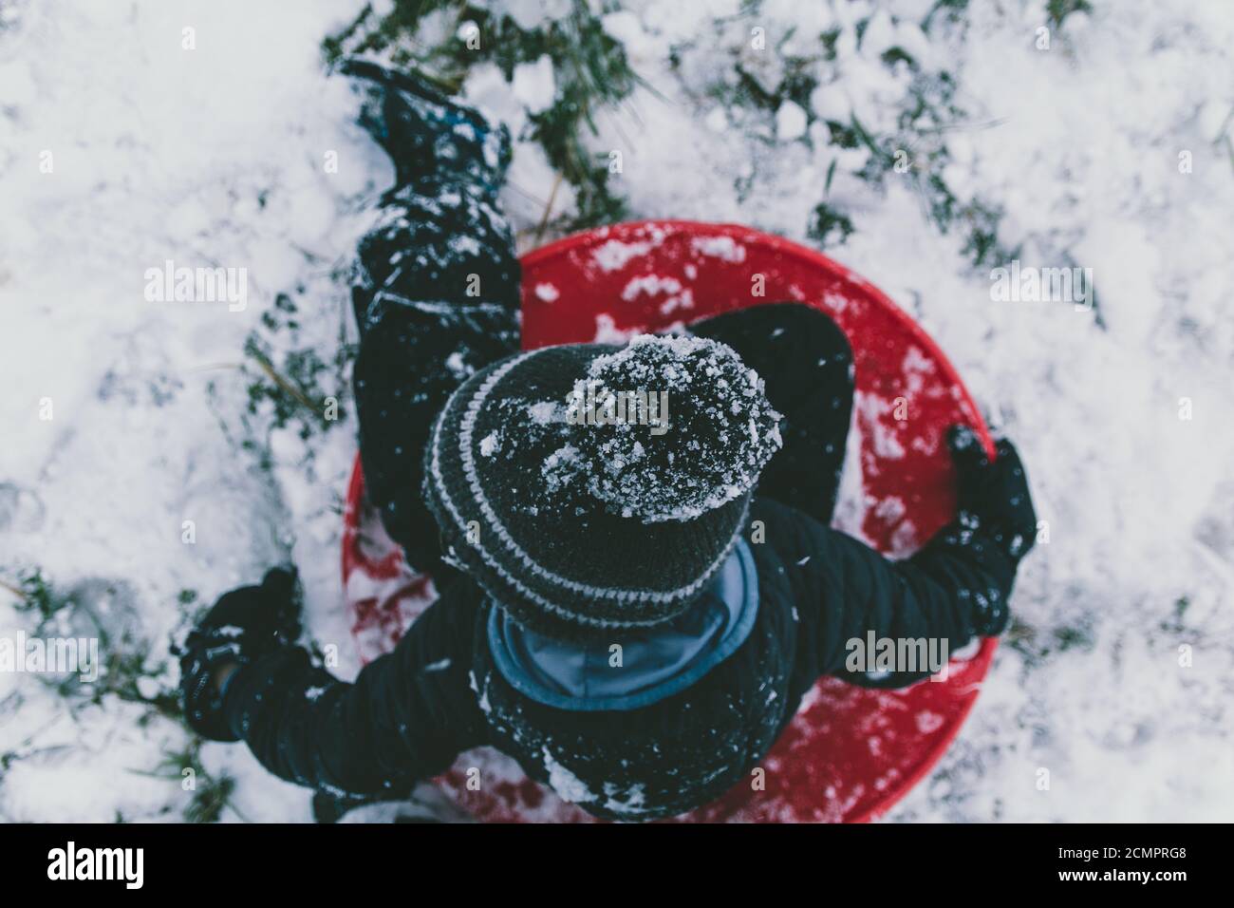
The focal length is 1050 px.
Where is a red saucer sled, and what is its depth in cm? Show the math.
Location: (871, 508)
Edges: (683, 221), (802, 820)
Apparent size = √((802 − 683)² + (820 − 221)²) = 611 px
Real size ≈ 55.8 cm
Depth = focal length × real size / apparent size = 1050 × 55.8 / 611 = 95.9 cm
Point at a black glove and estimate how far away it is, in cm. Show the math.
Location: (234, 644)
Edges: (185, 719), (292, 570)
Apparent size = √((292 − 185)² + (719 − 570)²) = 183 px
Real size ≈ 16.6 cm
Depth = focal length × real size / apparent size = 1050 × 16.6 / 183 = 95.2 cm
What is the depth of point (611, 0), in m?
1.052
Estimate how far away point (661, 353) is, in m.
0.517
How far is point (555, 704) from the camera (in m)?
0.632
